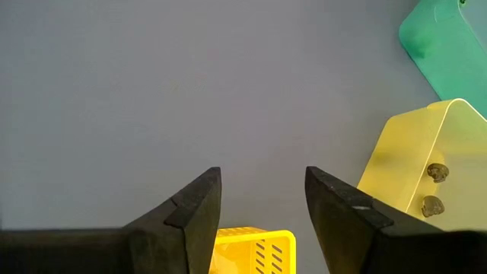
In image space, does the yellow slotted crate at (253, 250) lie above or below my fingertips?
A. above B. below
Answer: B.
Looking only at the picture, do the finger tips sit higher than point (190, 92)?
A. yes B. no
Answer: B.
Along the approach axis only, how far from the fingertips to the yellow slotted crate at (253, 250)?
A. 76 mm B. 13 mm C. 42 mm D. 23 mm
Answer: A.
